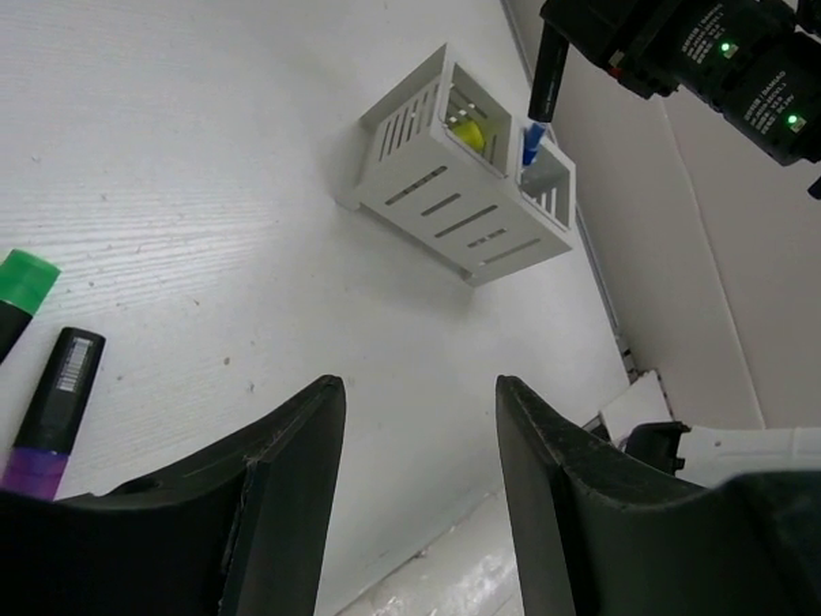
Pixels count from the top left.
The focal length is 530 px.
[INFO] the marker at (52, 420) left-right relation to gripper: Left
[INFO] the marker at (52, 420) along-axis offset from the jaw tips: 63 mm
